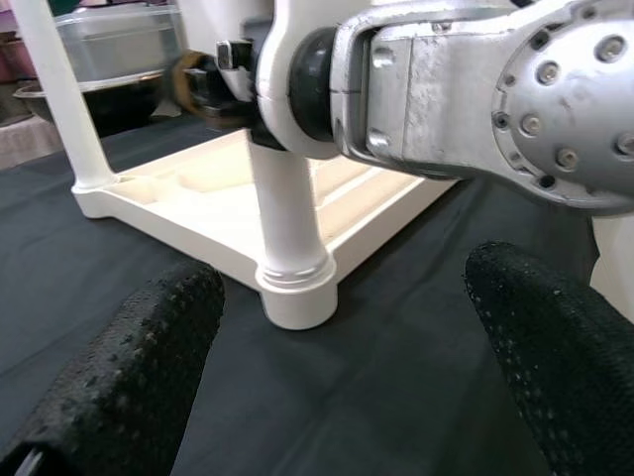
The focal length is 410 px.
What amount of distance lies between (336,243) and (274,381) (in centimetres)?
10.7

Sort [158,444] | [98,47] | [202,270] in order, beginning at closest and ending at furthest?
[158,444]
[202,270]
[98,47]

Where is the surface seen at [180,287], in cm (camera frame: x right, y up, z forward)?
(-2.8, -1.0, 8.1)

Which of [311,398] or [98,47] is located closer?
[311,398]

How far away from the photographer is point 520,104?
4.40 inches

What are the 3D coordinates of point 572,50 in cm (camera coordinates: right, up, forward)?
(6.2, 4.6, 9.9)

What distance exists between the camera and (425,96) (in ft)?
0.430

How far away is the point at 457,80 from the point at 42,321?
0.319 metres

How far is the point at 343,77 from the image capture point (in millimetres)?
143

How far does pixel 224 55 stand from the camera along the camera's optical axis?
0.162 metres

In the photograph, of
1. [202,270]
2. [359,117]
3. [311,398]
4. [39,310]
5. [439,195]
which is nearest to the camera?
[202,270]

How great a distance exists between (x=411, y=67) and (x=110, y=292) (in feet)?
0.956

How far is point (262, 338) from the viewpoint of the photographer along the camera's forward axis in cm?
26.3

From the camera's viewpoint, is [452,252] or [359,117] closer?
[359,117]

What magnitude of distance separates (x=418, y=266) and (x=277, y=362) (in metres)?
0.140

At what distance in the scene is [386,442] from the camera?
0.637 ft

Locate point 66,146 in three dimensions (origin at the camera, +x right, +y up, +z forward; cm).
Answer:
(-27.6, 10.0, 44.1)

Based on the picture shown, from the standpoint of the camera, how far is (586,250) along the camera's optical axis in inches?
12.94

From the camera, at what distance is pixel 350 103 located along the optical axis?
146mm

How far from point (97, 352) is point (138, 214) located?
367mm

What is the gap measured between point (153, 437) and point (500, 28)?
0.423ft

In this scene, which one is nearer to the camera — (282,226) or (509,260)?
(509,260)

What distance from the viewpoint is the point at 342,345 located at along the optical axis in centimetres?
25.3
